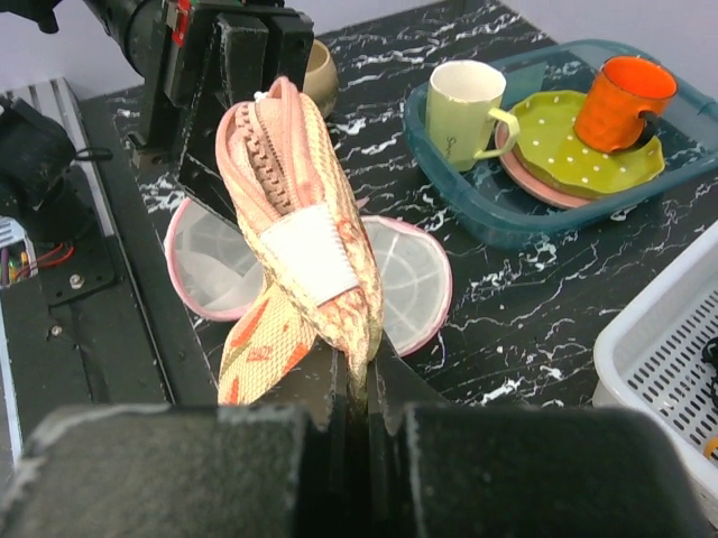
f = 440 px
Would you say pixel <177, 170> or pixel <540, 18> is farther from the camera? pixel <540, 18>
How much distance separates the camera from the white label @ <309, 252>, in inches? 4.1
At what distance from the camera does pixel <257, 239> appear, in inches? 4.2
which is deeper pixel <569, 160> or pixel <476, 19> pixel <476, 19>
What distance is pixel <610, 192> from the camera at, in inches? 19.7
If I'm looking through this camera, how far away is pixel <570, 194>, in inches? 20.6
